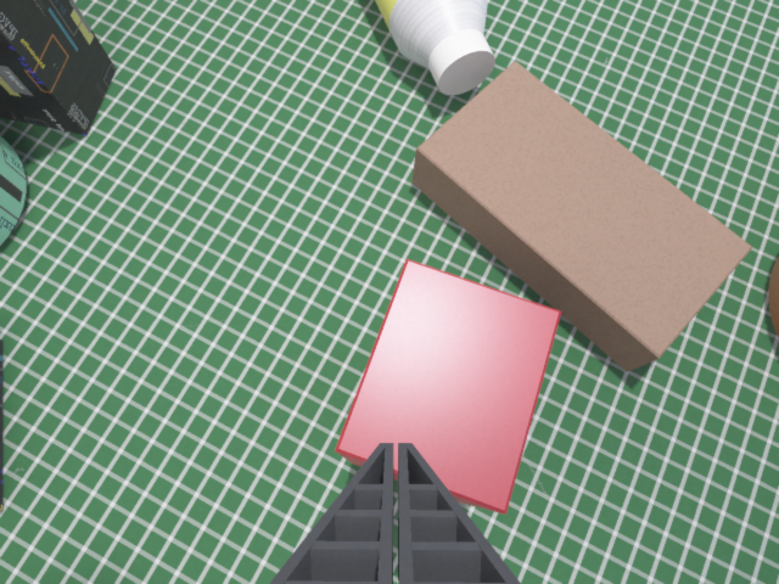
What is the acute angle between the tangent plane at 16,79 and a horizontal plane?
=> 90°
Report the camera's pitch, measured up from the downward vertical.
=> 18°
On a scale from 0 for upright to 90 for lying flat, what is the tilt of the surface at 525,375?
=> 90°
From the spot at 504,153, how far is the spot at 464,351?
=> 5.4 inches
